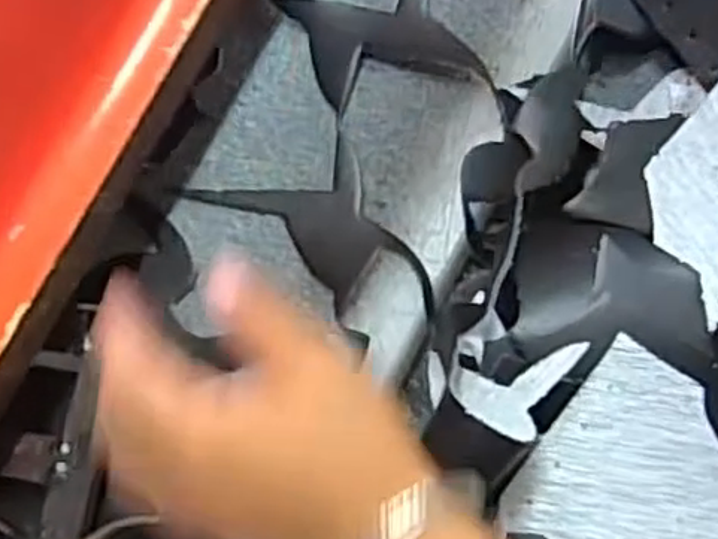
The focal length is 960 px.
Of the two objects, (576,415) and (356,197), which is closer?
(576,415)

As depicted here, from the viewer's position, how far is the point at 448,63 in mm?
482

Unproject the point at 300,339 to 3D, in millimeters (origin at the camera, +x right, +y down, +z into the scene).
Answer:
(-20, 25, 354)

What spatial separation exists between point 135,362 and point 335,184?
0.582ft

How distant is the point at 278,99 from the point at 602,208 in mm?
177

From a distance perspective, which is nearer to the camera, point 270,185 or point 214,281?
point 214,281

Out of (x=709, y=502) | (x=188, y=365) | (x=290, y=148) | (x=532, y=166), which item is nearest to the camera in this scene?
(x=188, y=365)

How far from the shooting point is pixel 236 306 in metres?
0.360

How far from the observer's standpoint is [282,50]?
518 millimetres

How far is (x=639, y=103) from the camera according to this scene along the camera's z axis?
49.4 centimetres

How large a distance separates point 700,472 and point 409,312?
0.512 feet

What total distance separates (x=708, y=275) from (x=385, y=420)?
0.632 feet

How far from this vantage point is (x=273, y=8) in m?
0.519

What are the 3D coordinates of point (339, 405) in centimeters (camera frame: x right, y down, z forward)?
(-0.6, 4.7, 33.9)

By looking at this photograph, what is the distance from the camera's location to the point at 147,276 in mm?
502

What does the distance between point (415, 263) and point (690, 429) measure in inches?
6.06

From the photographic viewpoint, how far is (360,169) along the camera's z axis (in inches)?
19.40

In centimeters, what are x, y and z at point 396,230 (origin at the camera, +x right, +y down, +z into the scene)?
(1.9, -1.9, 47.8)

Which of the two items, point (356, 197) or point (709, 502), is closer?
point (709, 502)

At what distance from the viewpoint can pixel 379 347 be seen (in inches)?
18.17

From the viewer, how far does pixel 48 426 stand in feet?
1.606

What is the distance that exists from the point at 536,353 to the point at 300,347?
128mm

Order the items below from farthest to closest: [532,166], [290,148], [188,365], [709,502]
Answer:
[290,148], [532,166], [709,502], [188,365]
